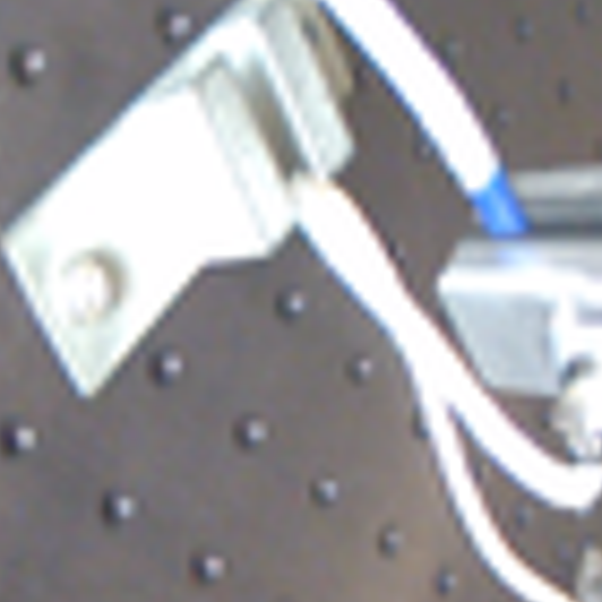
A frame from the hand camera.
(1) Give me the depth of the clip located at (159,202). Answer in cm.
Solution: 18.4cm
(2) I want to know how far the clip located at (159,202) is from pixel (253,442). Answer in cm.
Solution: 4.8cm
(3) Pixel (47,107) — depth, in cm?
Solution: 17.3cm
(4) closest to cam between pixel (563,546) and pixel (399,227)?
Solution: Pixel (399,227)
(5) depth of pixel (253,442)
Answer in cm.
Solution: 20.4cm
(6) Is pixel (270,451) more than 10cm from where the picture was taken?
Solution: Yes
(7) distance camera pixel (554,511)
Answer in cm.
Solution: 27.2cm
